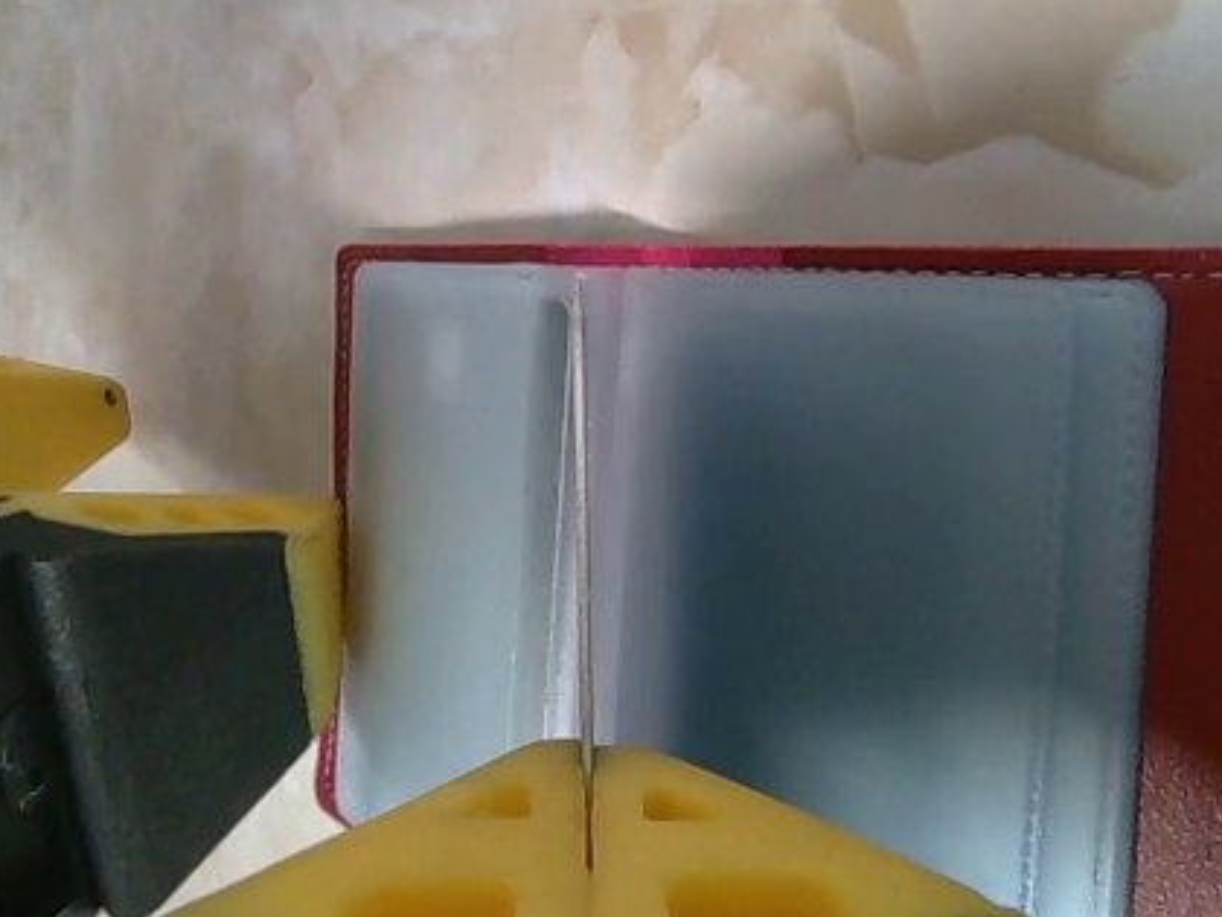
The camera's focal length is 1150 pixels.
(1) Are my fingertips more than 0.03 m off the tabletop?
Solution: yes
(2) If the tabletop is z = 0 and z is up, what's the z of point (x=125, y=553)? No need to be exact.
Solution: roughly 0.06 m
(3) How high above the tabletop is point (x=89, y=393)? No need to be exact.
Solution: roughly 0.02 m
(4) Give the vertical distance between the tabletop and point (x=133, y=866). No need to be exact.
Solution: roughly 0.05 m
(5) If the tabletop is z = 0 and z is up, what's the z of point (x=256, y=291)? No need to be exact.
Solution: roughly 0.00 m
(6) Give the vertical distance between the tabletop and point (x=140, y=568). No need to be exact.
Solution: roughly 0.05 m
